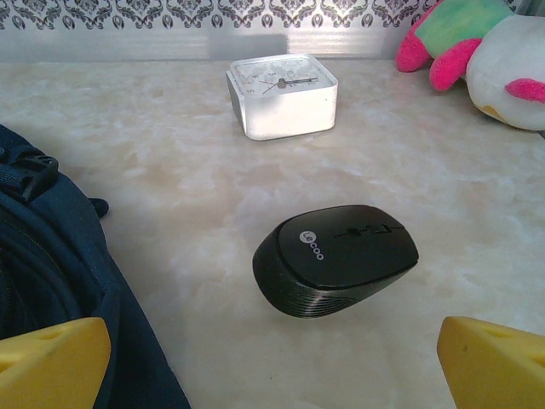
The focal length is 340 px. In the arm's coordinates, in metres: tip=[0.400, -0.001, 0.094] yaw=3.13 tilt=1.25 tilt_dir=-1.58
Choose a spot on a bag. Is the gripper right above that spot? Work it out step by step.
Bag: pixel (61, 277)
Where the gripper would land: below the picture
Gap right in the picture ≈ -0.094 m
Gap up in the picture ≈ 0.042 m
Picture right, in the arm's axes = (cos(yaw), sin(yaw)) = (cos(3.13), sin(3.13)) = (-1.000, 0.012)
Picture up, in the arm's axes = (-sin(yaw), cos(yaw)) = (-0.012, -1.000)
Move = gap right × picture right + gap up × picture up = -0.094 × (-1.000, 0.012) + 0.042 × (-0.012, -1.000) = (0.093, -0.043) m
New position = tip + move = (0.400, -0.001) + (0.093, -0.043) = (0.493, -0.044) m
Distance to move = √(0.093² + (-0.043)²) = 0.102 m
Lined up (within 0.02 m)? 0.102 ≥ 0.02, so no
